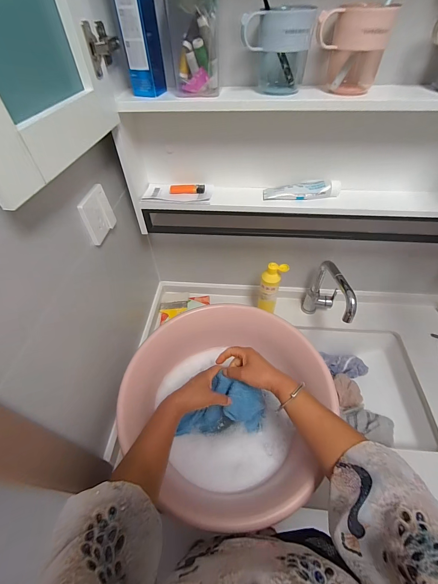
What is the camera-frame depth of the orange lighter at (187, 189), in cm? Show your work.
Edges: (169, 189), (205, 189)
Physical size across the line of sight ≈ 8.4 cm
Size in pixels = 205 - 169 = 36 px
Focal length ≈ 270 px
Distance from the camera = focal length * physical size / size in pixels = 270 * 8.4 / 36 = 63.0 cm
